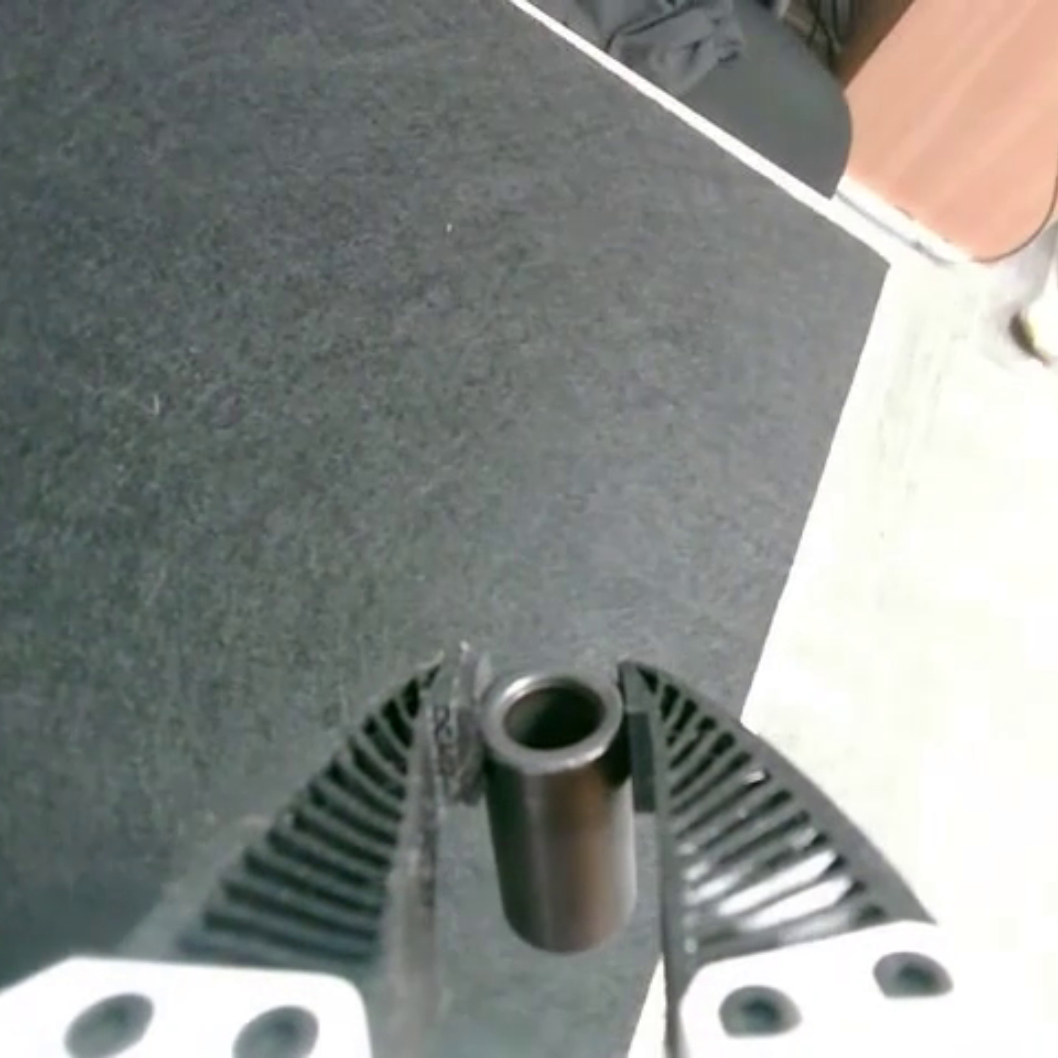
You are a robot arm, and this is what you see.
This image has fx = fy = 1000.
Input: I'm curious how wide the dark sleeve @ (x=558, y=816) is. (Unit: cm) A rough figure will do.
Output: 2 centimeters.
